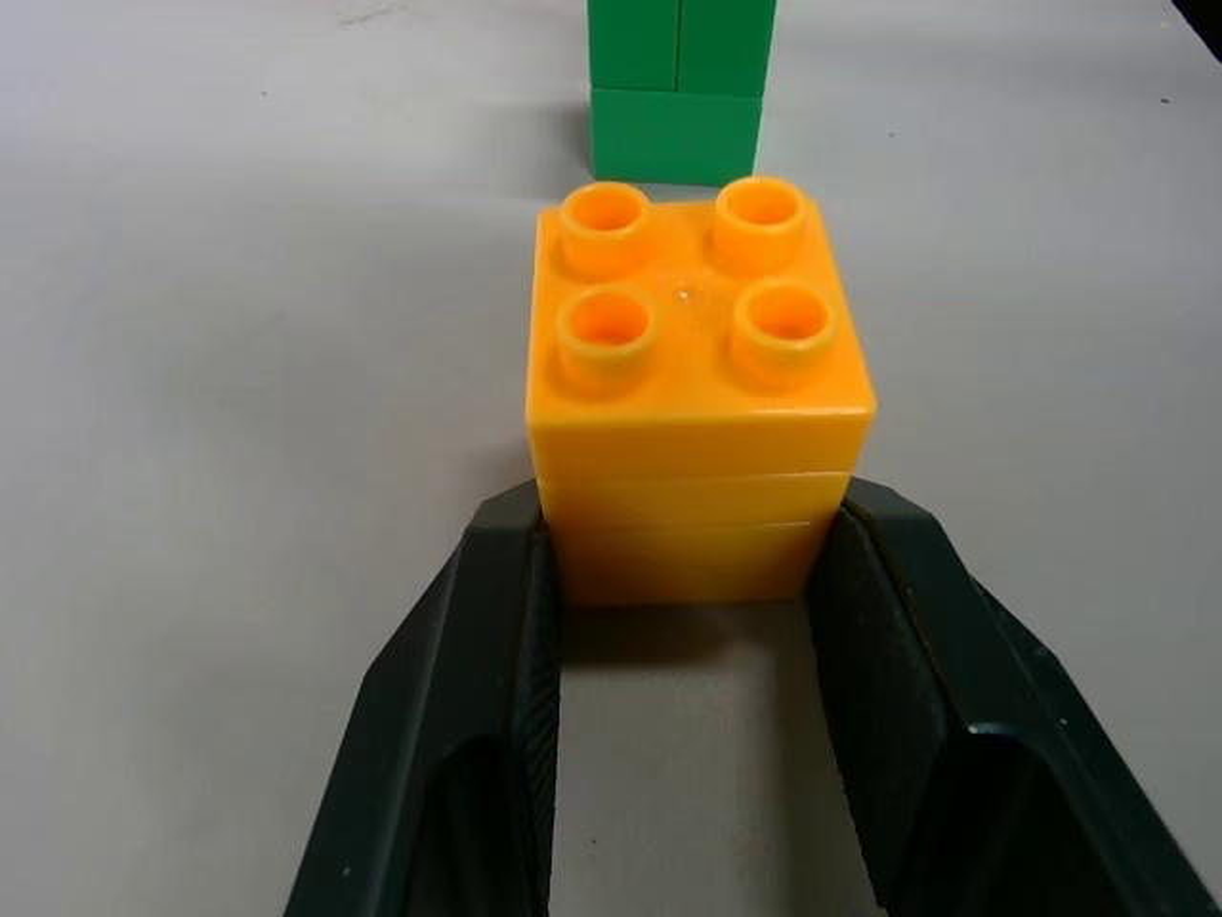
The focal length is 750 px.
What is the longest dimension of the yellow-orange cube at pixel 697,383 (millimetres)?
approximately 50 millimetres
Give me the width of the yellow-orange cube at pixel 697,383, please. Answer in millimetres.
approximately 34 millimetres
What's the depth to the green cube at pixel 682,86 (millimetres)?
approximately 141 millimetres
